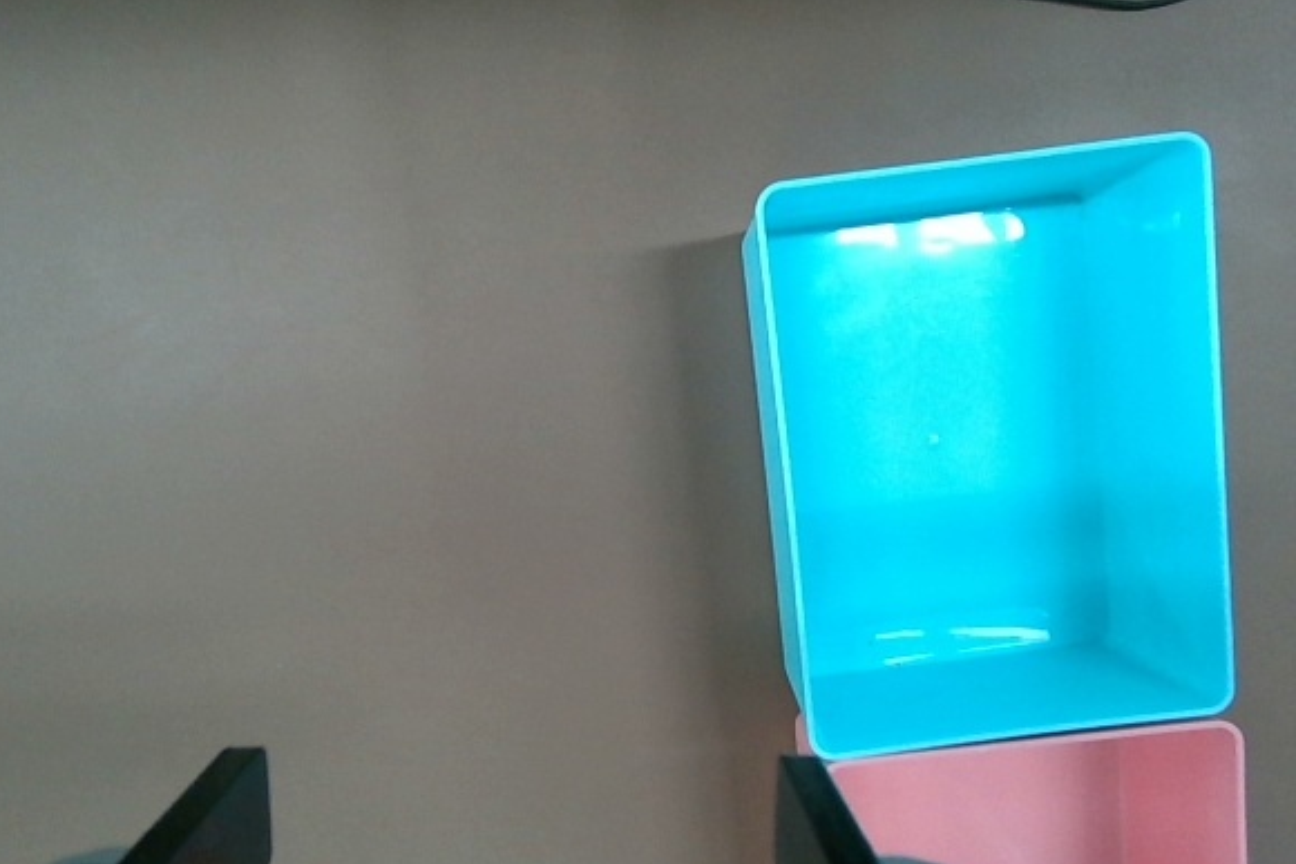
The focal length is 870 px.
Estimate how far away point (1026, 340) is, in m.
0.563
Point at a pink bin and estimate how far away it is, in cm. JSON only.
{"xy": [1125, 822], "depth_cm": 59.0}
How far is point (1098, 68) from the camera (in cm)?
54.5
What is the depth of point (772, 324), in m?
0.471
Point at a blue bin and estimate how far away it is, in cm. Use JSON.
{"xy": [986, 331], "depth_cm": 56.2}
